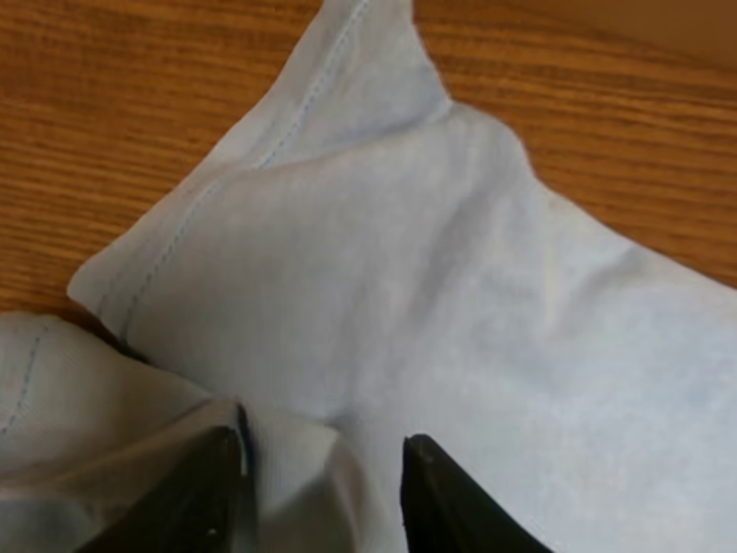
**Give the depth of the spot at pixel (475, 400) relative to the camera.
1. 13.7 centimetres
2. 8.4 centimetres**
1.

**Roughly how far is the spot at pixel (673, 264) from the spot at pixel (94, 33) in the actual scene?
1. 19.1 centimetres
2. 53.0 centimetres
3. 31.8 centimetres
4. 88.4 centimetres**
1.

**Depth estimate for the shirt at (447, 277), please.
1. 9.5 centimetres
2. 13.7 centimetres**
2.

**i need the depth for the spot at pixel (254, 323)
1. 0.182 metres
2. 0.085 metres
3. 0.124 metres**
3.

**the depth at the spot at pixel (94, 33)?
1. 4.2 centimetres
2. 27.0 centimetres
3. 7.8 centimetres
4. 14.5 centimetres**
4.

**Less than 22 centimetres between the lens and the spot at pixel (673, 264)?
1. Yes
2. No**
1.

